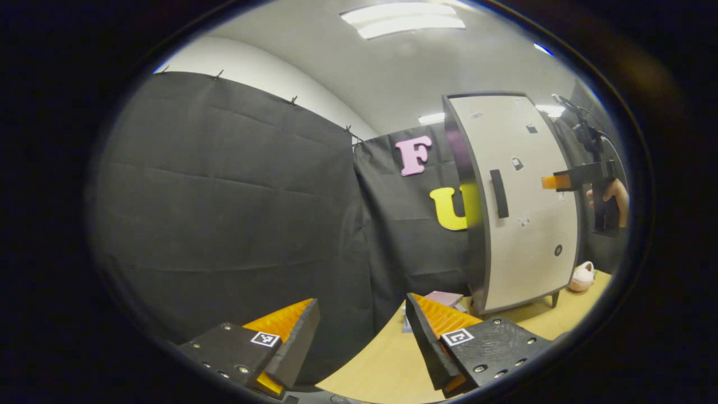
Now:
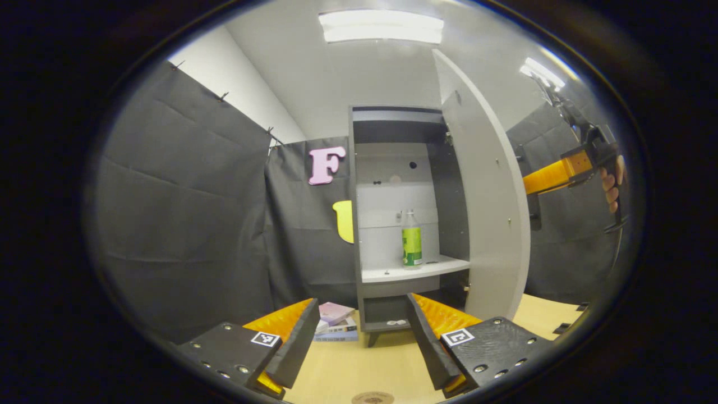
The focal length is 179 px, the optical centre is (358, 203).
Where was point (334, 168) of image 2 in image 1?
[424, 157]
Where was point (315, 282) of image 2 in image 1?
[418, 272]
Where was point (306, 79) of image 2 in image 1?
[362, 77]
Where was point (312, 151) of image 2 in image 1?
[397, 143]
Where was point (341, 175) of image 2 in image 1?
[432, 164]
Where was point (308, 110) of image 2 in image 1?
[373, 106]
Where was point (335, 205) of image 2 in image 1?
[432, 194]
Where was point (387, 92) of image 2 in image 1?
[444, 78]
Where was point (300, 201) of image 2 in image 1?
[396, 193]
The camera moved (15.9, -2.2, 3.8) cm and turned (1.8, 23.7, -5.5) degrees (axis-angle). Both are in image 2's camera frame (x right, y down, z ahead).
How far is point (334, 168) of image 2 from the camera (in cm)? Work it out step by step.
Match in image 1: (424, 157)
Lens distortion: too large to triangulate
Depth ~ 128.1 cm
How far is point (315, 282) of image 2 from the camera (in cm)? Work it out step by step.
Match in image 1: (418, 272)
Lens distortion: too large to triangulate
Depth ~ 99.9 cm
